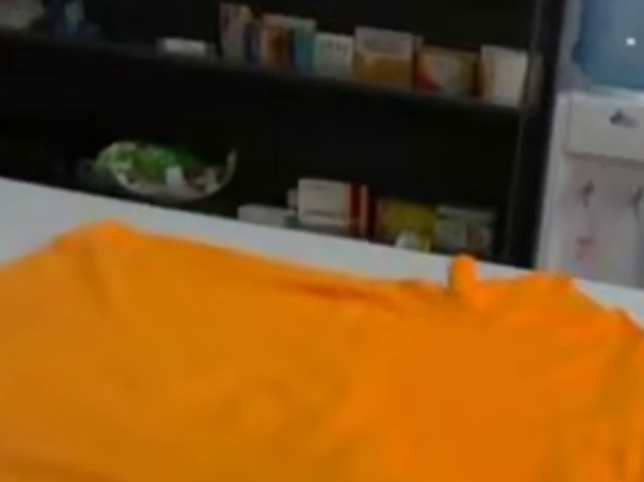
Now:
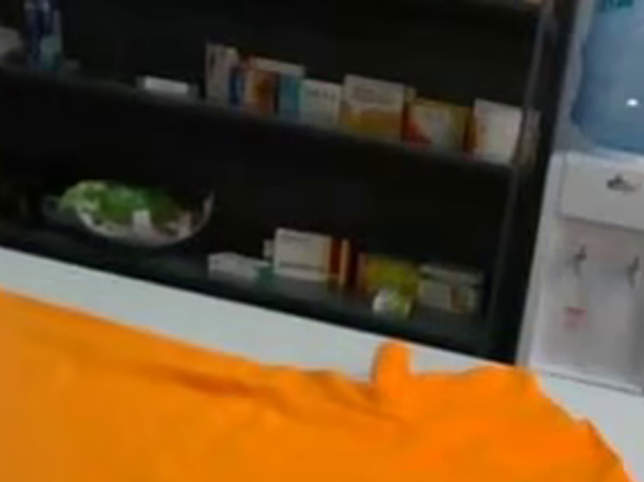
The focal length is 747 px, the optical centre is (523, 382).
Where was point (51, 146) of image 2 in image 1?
[77, 111]
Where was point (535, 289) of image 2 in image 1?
[548, 222]
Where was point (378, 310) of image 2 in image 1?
hidden
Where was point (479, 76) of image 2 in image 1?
[483, 21]
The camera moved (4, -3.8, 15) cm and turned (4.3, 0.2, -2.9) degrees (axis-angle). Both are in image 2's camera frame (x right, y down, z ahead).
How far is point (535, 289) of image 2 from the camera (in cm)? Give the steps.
In image 1: (548, 222)
Lens distortion: small
With the camera's turn undone = (548, 222) rotated by (-4.3, -0.2, 2.9) degrees = (552, 281)
Shift in x = 552 - 535 = 17 px
Pixels from centre = 552 - 523 = 29 px
Depth = (focal length · move right - pixels from centre · move ahead) / shift = (747 · 4 - 29 · 15) / 17 = (2988 - 435) / 17 = 2553 / 17 = 150.2 cm
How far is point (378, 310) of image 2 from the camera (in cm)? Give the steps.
In image 1: hidden, so can't triangulate
Depth ≈ 170.8 cm
